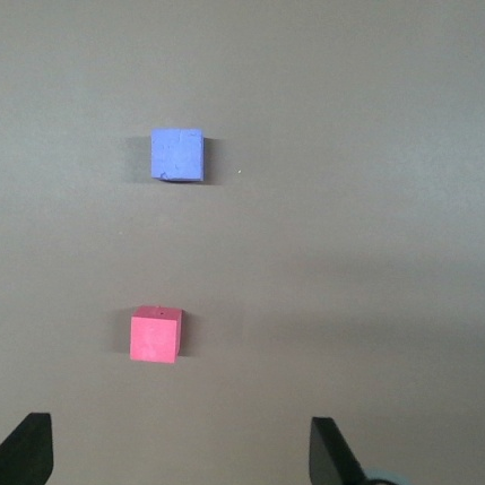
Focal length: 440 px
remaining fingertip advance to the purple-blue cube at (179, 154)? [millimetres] 386
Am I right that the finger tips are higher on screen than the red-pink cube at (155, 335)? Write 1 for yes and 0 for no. 0
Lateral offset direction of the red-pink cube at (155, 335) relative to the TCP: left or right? left
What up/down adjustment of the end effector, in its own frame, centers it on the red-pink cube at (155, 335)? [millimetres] down 51
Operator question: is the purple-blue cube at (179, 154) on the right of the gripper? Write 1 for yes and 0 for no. 0
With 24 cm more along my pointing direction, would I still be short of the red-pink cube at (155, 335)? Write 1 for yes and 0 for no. 1
